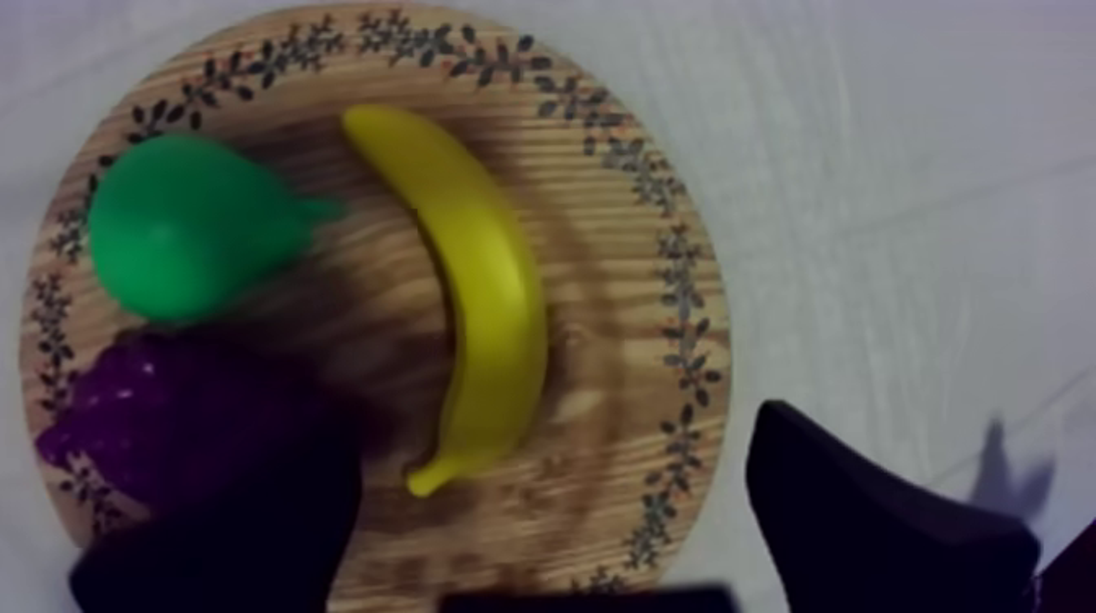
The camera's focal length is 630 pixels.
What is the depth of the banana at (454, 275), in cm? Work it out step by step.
Real size ≈ 13.9 cm
Edge pixels: (427, 119), (488, 465)
Size in pixels = √((488 − 427)² + (465 − 119)²) = 351 px
Distance from the camera = focal length × real size / size in pixels = 630 × 13.9 / 351 = 24.9 cm
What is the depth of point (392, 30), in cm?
23.9
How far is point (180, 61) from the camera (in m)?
0.21
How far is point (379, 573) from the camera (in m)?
0.27
